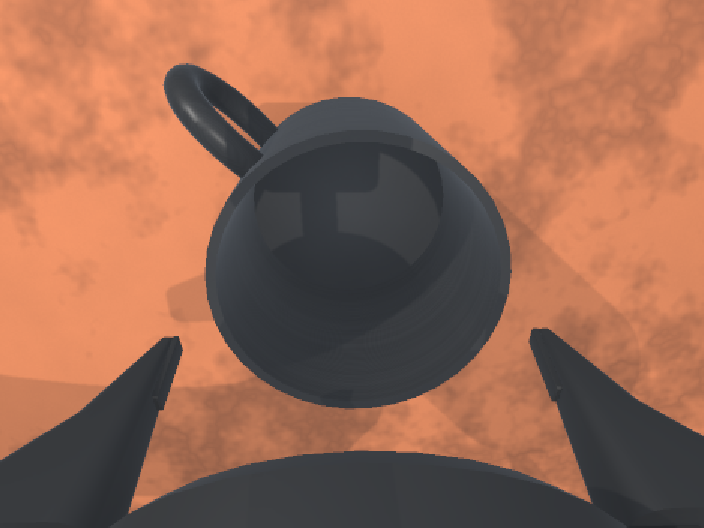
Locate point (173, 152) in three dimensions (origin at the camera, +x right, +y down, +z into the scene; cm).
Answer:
(-7.6, -4.8, 21.7)

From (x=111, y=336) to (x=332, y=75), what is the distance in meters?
0.163

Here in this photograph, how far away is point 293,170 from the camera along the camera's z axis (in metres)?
0.218

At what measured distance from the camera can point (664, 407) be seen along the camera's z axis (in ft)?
0.931

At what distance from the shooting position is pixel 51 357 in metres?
0.255

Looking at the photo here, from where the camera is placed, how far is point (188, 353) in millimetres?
257

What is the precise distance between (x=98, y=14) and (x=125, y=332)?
0.463 feet

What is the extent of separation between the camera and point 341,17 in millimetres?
199

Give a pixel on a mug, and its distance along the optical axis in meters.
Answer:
[344,246], 0.233 meters

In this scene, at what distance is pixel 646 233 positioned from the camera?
0.241 meters

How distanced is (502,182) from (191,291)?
15.2 centimetres

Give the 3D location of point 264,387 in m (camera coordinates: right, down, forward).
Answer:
(-0.045, 0.064, 0.267)

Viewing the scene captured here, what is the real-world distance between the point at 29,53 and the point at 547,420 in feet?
0.987

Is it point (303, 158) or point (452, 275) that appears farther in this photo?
point (303, 158)

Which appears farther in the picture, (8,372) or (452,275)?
(8,372)

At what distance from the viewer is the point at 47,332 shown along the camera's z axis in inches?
9.80

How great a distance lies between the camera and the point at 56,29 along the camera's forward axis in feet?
0.645
